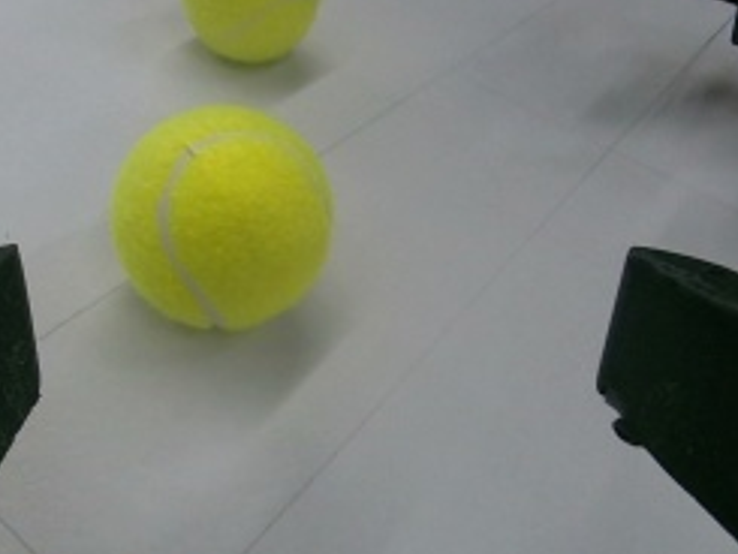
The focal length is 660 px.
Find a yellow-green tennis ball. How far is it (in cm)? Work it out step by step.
Position in the image: (251, 10)
Opposite edges: (188, 18), (314, 18)
Size in the image = 314 - 188 = 126 px
True size ~ 5.9 cm
Depth = focal length * true size / size in the image = 660 * 5.9 / 126 = 30.9 cm
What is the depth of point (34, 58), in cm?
30.7
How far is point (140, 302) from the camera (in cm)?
21.7
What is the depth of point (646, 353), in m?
0.088
